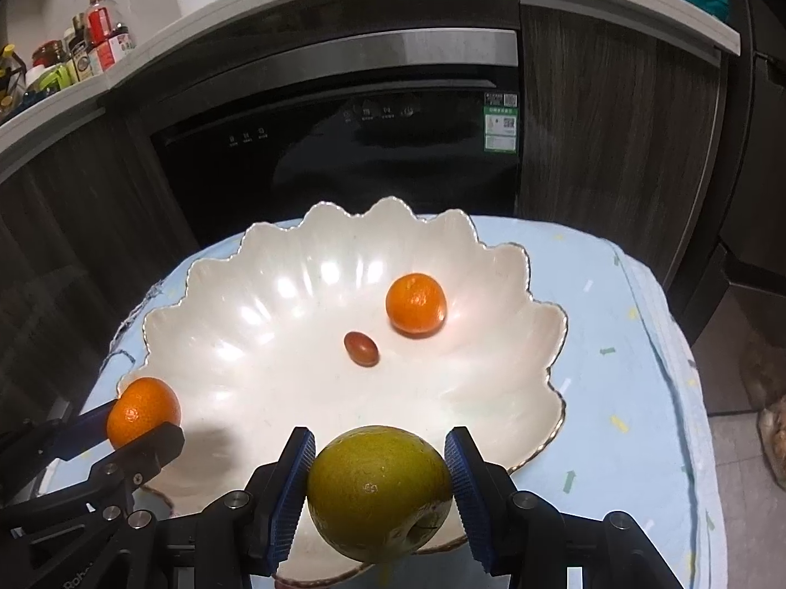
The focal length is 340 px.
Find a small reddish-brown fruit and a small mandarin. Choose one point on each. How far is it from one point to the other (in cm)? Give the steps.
Small reddish-brown fruit: at (360, 349), depth ≈ 23.6 cm
Small mandarin: at (416, 305), depth ≈ 23.2 cm
Offset in the image plane ≈ 4.9 cm
Depth offset = 23.6 - 23.2 = 0.4 cm
Distance = √(offset in the image plane² + depth offset²) = √(4.9² + 0.4²) = 4.9 cm
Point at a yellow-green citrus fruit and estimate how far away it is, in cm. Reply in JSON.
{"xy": [380, 492], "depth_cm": 8.4}
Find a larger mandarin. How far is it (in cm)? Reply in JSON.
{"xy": [143, 408], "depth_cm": 13.3}
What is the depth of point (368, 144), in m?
0.414
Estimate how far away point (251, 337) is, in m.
0.273
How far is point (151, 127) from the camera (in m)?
0.392
